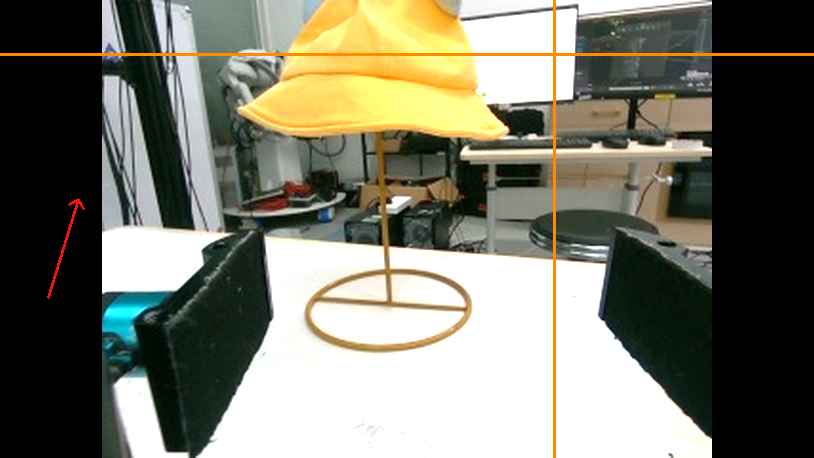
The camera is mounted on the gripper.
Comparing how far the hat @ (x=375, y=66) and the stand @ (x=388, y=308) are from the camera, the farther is the stand.
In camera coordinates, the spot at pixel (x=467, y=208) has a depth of 2.97 metres.
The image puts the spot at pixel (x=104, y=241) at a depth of 0.64 metres.
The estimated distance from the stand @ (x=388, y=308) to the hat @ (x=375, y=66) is 0.22 metres.
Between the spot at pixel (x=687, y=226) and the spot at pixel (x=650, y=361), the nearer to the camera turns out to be the spot at pixel (x=650, y=361).
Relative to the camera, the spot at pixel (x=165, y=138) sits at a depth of 1.37 metres.
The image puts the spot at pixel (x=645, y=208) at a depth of 2.22 metres.
